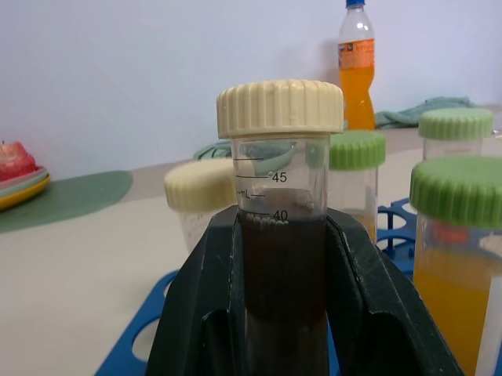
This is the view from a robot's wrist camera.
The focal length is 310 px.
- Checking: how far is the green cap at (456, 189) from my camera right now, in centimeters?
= 8.8
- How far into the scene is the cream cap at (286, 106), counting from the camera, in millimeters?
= 70
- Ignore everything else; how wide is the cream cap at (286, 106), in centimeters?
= 1.1
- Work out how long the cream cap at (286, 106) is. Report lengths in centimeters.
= 3.2
